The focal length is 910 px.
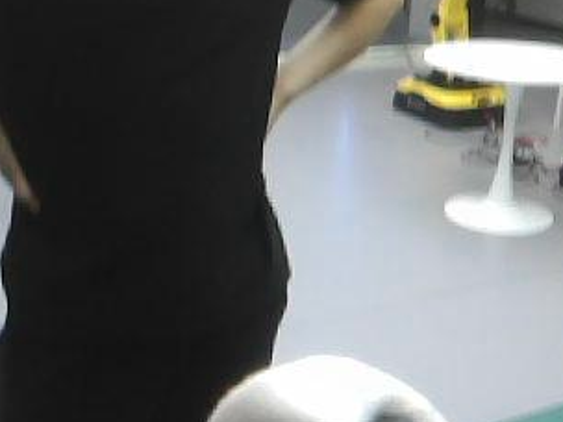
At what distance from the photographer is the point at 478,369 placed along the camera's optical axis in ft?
9.182

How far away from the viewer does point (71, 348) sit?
115.0cm

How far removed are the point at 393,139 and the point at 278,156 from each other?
713 millimetres

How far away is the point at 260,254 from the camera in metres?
1.207

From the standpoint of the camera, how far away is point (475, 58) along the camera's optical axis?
3662 mm

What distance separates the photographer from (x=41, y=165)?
105.3 centimetres

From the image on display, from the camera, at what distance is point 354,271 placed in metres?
3.433

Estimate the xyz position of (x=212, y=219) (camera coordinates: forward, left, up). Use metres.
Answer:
(1.121, 0.084, -0.010)

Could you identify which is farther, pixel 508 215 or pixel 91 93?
pixel 508 215

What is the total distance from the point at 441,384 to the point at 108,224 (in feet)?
6.054

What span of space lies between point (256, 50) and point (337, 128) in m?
4.117

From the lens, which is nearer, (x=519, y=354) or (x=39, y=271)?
(x=39, y=271)

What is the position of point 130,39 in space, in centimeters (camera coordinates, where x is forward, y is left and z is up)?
(96.6, 15.4, 17.6)

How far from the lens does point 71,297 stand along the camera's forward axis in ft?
3.682

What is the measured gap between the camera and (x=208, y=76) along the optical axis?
1020 millimetres

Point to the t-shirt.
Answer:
(271, 404)

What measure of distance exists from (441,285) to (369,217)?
69.9cm

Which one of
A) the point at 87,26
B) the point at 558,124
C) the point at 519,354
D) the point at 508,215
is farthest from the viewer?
the point at 558,124
